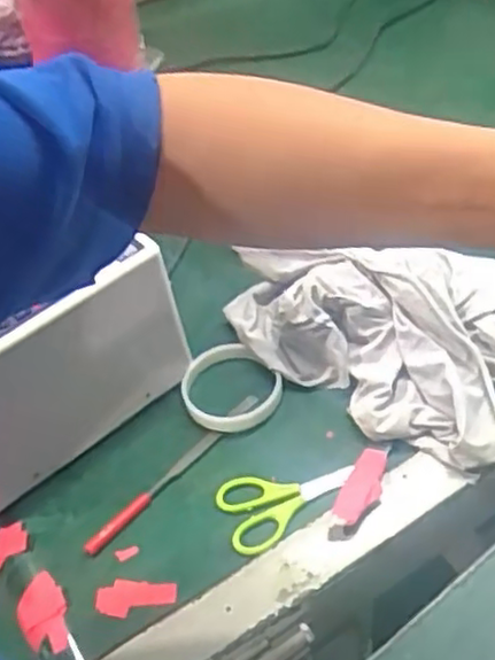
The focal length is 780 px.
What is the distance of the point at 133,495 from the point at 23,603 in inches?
4.42

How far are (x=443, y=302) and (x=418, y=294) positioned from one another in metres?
0.023

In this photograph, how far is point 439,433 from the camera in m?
0.597

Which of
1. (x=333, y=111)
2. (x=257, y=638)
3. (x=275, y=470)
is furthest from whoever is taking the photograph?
(x=275, y=470)

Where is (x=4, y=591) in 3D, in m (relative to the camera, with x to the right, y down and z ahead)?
(-0.184, 0.198, 0.588)

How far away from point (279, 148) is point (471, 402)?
0.331 m

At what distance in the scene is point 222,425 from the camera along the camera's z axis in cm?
63.8

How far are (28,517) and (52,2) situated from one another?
0.603 m

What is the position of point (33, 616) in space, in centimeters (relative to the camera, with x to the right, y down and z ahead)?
(-15.6, 21.0, 56.5)

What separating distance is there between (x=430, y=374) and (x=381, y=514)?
0.392ft

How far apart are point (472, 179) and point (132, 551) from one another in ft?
1.288

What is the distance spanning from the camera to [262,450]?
62.6cm

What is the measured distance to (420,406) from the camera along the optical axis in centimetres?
60.8

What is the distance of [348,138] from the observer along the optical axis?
0.325 metres

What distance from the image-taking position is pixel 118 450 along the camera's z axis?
636mm

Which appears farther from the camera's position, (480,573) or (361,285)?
(361,285)

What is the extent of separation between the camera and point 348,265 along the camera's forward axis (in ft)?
2.164

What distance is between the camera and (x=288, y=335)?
0.655 metres

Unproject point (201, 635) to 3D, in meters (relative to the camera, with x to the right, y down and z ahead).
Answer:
(-0.032, 0.209, 0.523)

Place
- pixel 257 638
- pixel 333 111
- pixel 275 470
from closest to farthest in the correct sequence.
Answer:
pixel 333 111 → pixel 257 638 → pixel 275 470

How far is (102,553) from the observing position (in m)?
0.580

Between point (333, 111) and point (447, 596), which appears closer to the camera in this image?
point (333, 111)

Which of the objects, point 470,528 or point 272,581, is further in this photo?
point 470,528
